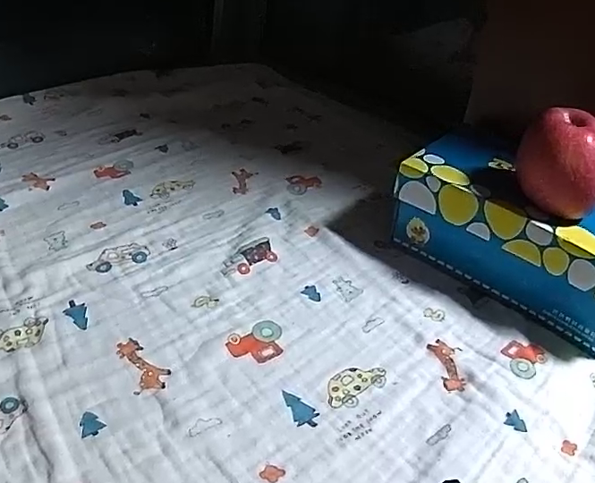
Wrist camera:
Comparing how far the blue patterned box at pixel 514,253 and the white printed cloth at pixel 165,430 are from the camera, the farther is the blue patterned box.
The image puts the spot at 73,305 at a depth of 15 in.
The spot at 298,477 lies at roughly 12 in from the camera.
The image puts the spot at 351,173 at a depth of 24 in.
